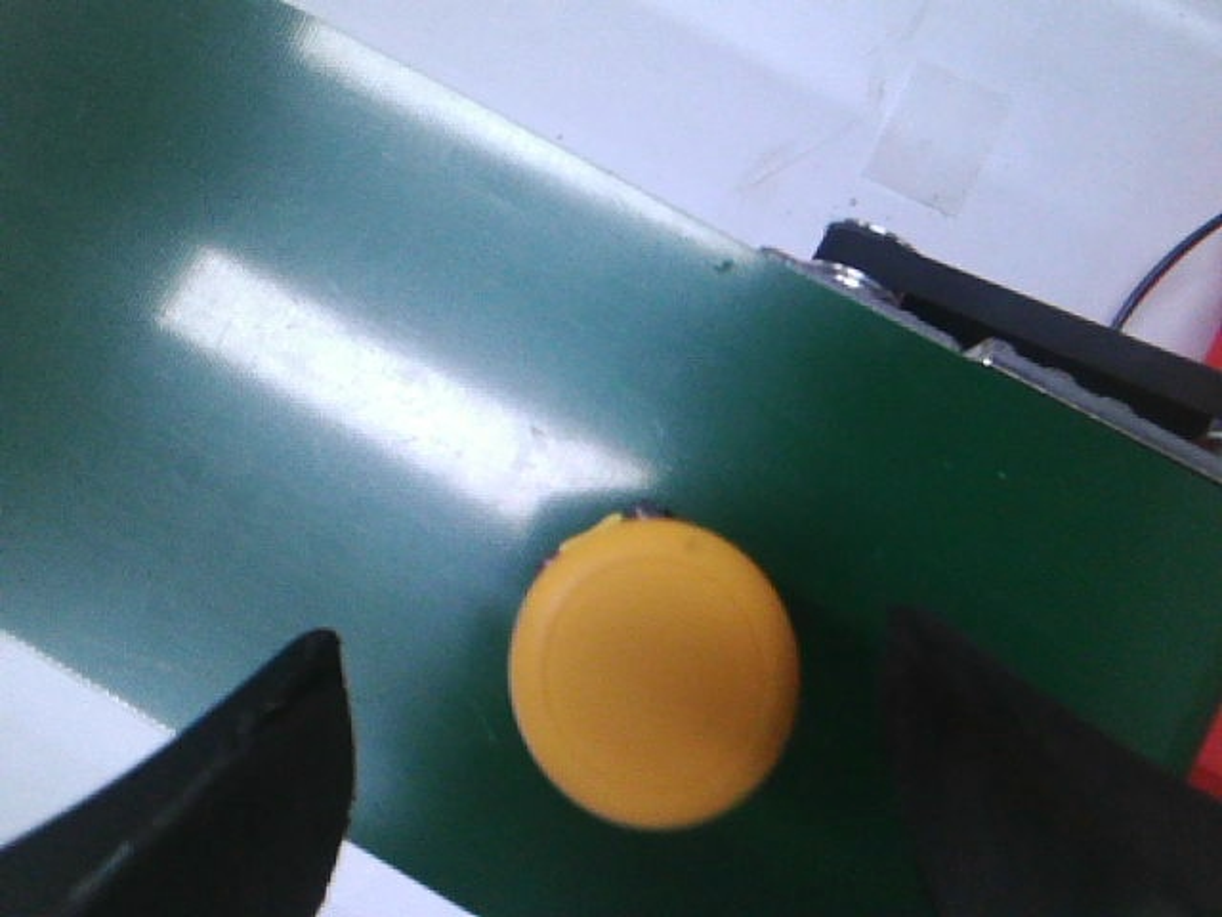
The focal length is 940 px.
The width of the yellow button is 4.5 centimetres.
In camera coordinates, the yellow button has a depth of 14.6 centimetres.
